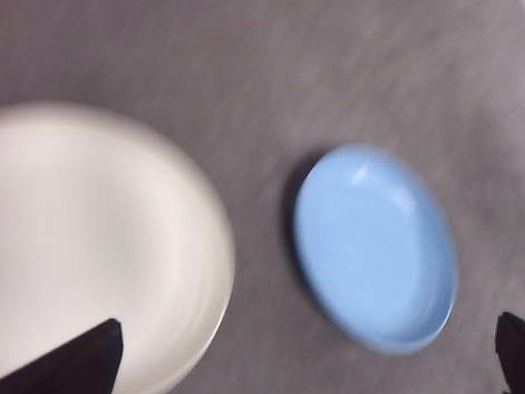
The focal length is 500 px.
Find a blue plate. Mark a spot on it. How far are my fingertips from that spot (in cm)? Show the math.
Where the fingertips would meet: pixel (315, 329), depth: about 12.3 cm
Blue plate: pixel (371, 234), depth: about 50.5 cm
Ahead = object depth - fingertip depth = 50.5 - 12.3 = 38.2 cm
Right of the fingertips: about 5.9 cm
Down from the fingertips: about -0.3 cm
Total distance = sqrt(ahead^2 + right^2 + down^2) = sqrt(38.2^2 + 5.9^2 + (-0.3)^2) = 38.7 cm
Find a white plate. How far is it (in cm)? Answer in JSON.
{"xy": [84, 221], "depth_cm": 34.8}
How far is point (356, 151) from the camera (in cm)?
50.1
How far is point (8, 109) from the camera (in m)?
0.346
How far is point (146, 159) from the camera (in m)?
0.383
